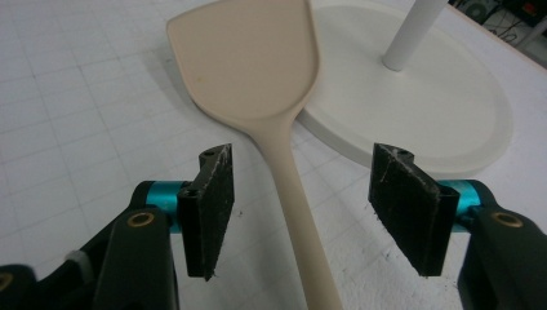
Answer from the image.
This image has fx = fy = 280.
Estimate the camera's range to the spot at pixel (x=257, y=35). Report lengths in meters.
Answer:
Its depth is about 0.187 m.
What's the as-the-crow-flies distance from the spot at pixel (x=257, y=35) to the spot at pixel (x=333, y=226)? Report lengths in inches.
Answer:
5.2 in
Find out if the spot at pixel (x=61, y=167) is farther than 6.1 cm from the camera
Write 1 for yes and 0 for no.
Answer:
1
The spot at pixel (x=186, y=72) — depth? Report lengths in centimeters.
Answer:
Maybe 18.1 cm.
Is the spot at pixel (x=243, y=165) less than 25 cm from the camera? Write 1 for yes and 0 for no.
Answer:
1
